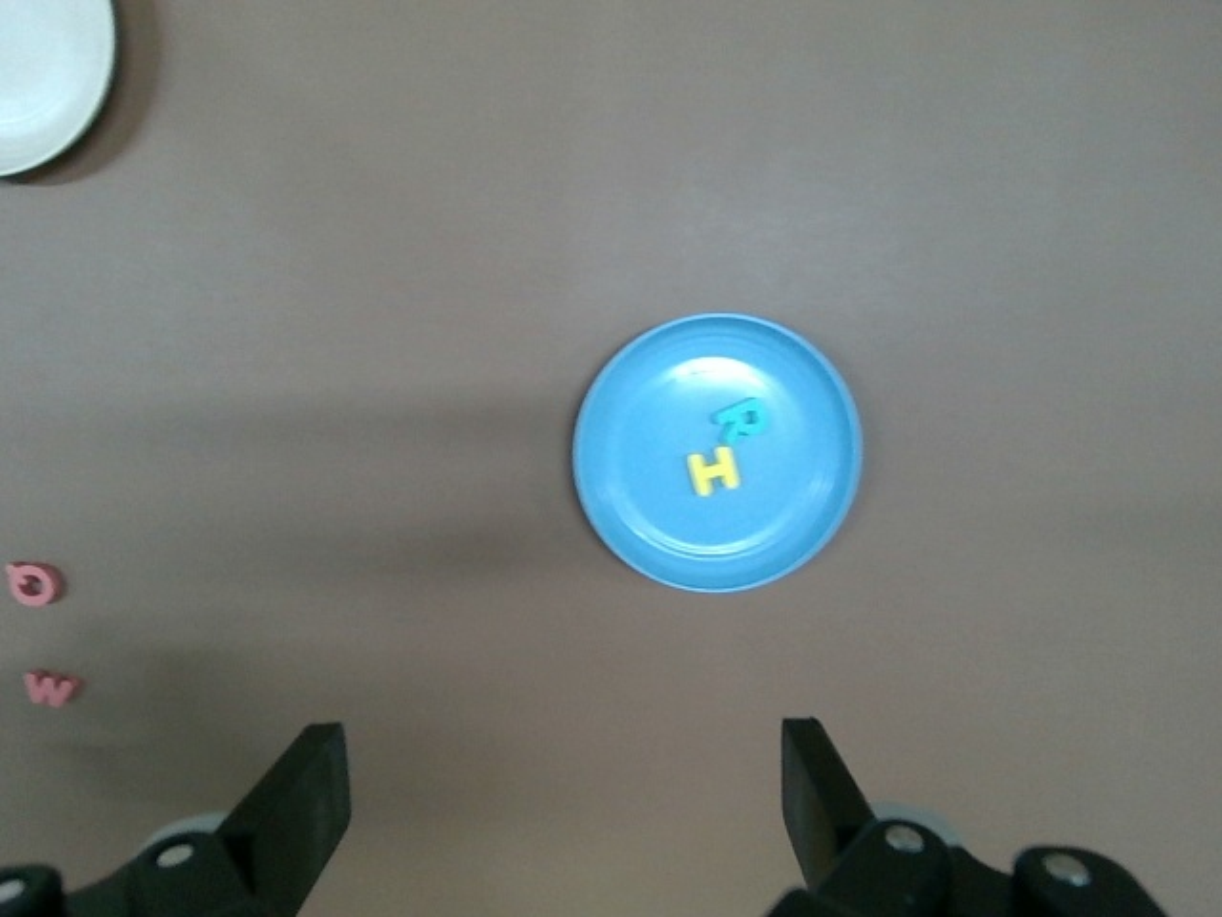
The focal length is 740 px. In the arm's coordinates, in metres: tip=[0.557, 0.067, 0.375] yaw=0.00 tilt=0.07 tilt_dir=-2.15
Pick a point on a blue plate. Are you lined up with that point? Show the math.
Blue plate: pixel (621, 488)
Going straight down, the gripper lands at: (614, 456)
Offset right in the picture ≈ 0.005 m
Offset up in the picture ≈ -0.024 m
Picture right, in the arm's axes = (cos(yaw), sin(yaw)) = (cos(0.00), sin(0.00)) = (1.000, 0.000)
Picture up, in the arm's axes = (-sin(yaw), cos(yaw)) = (0.000, 1.000)
Move = offset right × picture right + offset up × picture up = 0.005 × (1.000, 0.000) + (-0.024) × (0.000, 1.000) = (0.005, -0.024) m
Goal = tip + move = (0.557, 0.067) + (0.005, -0.024) = (0.562, 0.043) m
Distance to move = √(0.005² + (-0.024)²) = 0.025 m
Lined up (within 0.02 m)? 0.025 ≥ 0.02, so no
